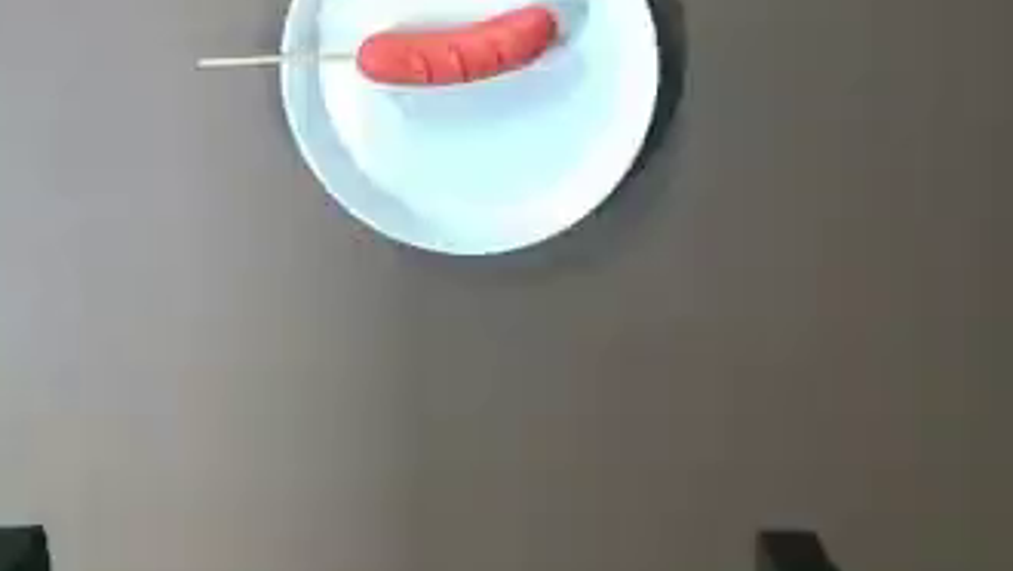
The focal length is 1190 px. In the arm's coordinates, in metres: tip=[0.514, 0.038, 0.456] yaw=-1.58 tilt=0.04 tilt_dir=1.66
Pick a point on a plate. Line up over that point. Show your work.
Plate: at (495, 164)
Where the gripper would land: (500, 126)
Offset right in the image ≈ -0.002 m
Offset up in the image ≈ -0.019 m
Image right, in the arm's axes = (cos(yaw), sin(yaw)) = (cos(-1.58), sin(-1.58)) = (-0.009, -1.000)
Image up, in the arm's axes = (-sin(yaw), cos(yaw)) = (1.000, -0.009)
Move = offset right · image right + offset up · image up = -0.002 · (-0.009, -1.000) + (-0.019) · (1.000, -0.009) = (-0.019, 0.002) m
Target = tip + move = (0.514, 0.038) + (-0.019, 0.002) = (0.495, 0.040) m
Length of the move = √((-0.019)² + 0.002²) = 0.019 m
Lined up before moving (within 0.02 m)? 0.019 < 0.02, so yes
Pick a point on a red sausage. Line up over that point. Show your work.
Red sausage: at (422, 56)
Where the gripper would land: (500, 126)
Offset right in the image ≈ -0.035 m
Offset up in the image ≈ 0.037 m
Image right, in the arm's axes = (cos(yaw), sin(yaw)) = (cos(-1.58), sin(-1.58)) = (-0.009, -1.000)
Image up, in the arm's axes = (-sin(yaw), cos(yaw)) = (1.000, -0.009)
Move = offset right · image right + offset up · image up = -0.035 · (-0.009, -1.000) + 0.037 · (1.000, -0.009) = (0.037, 0.035) m
Target = tip + move = (0.514, 0.038) + (0.037, 0.035) = (0.551, 0.073) m
Length of the move = √(0.037² + 0.035²) = 0.051 m
Lined up before moving (within 0.02 m)? 0.051 ≥ 0.02, so no
